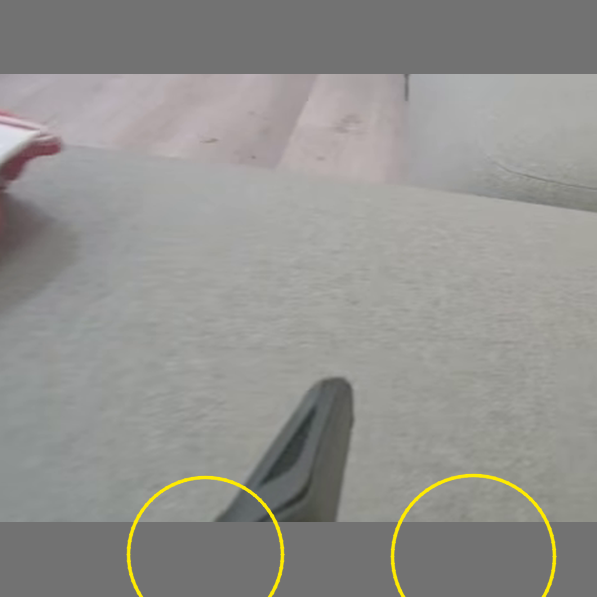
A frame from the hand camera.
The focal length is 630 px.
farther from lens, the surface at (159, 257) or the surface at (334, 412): The surface at (159, 257).
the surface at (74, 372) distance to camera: 0.243 metres.
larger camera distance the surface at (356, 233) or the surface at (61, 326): The surface at (356, 233).
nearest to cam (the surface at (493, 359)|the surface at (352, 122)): The surface at (493, 359).
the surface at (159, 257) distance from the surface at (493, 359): 0.156 metres.
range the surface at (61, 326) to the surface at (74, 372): 0.029 metres.
